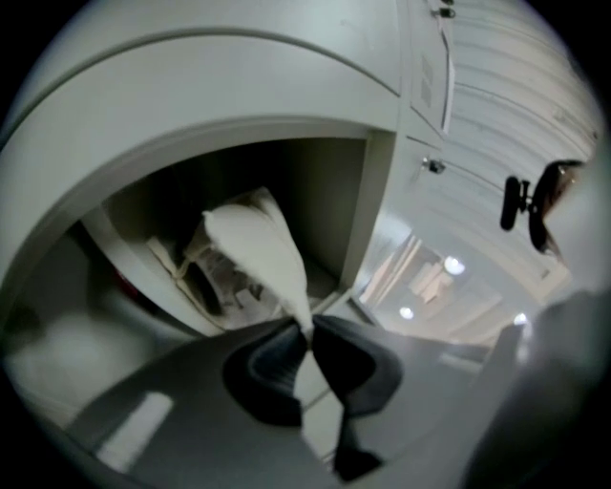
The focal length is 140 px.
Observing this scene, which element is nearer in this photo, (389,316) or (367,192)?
(367,192)

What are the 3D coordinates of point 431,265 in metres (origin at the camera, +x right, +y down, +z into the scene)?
(3.644, 0.631, 3.432)

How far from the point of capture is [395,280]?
445.3 cm

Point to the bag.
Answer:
[242,253]

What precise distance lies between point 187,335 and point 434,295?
18.476ft

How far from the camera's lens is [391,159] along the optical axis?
111 mm

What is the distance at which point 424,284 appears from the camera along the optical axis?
149.41 inches

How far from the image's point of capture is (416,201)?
282mm

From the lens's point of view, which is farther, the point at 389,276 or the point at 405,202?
the point at 389,276

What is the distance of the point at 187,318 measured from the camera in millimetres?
124

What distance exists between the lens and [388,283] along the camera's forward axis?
466.0 cm

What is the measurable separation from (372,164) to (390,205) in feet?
0.23

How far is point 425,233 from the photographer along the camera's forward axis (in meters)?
1.18

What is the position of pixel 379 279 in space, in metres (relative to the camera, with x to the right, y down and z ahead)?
(2.630, 1.319, 4.891)

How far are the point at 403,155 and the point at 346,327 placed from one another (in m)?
0.17

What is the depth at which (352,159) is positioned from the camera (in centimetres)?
13.8

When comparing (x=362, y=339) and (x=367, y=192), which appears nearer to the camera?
(x=362, y=339)

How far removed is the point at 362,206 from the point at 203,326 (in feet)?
0.79
